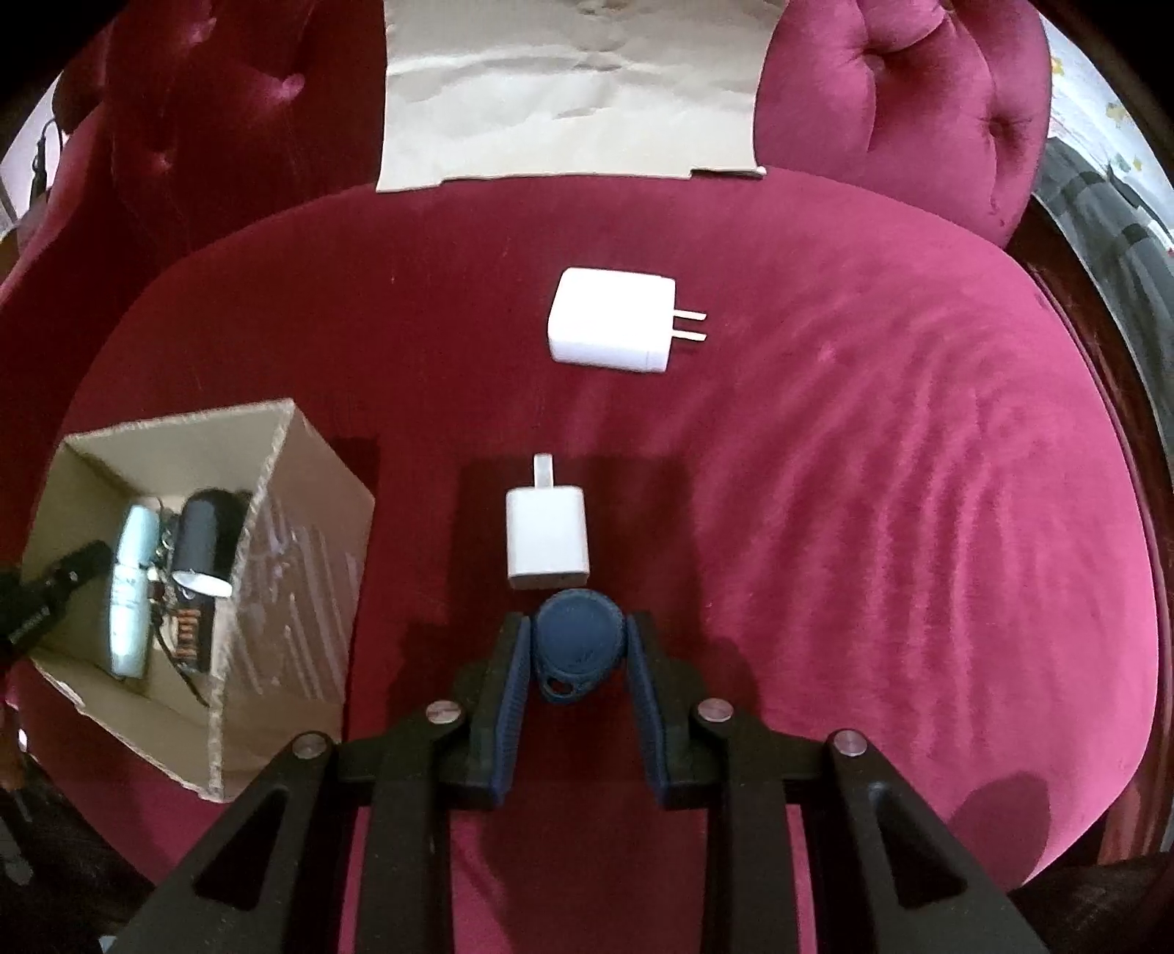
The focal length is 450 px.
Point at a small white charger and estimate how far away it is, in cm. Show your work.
Location: (545, 539)
Edges: (505, 523), (585, 520)
Span in the image = √((585 - 505)² + (523 - 520)²) = 80 px
Physical span ≈ 2.7 cm
Distance = focal length × physical span / span in the image = 450 × 2.7 / 80 = 15.2 cm
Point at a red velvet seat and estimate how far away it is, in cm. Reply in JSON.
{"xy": [880, 475], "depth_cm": 17.3}
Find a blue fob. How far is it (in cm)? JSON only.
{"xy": [577, 643], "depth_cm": 11.7}
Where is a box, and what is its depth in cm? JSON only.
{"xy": [308, 544], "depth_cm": 12.5}
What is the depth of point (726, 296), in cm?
21.1
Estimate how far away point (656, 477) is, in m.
0.176
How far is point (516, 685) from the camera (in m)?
0.087
